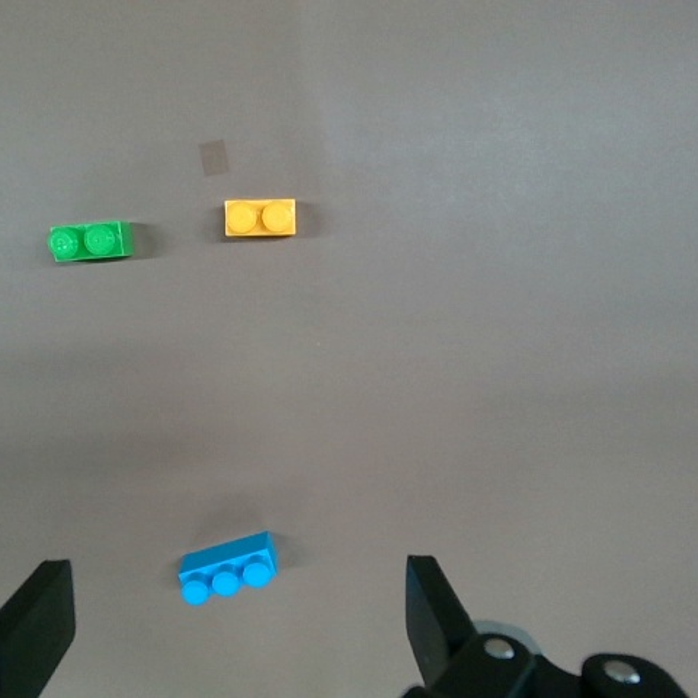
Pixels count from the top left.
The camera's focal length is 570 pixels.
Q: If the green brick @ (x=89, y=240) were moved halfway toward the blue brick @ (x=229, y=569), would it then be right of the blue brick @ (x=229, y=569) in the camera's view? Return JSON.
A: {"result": "no"}
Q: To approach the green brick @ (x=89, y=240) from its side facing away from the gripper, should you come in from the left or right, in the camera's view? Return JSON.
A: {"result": "left"}
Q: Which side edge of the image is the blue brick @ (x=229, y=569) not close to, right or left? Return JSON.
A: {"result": "right"}
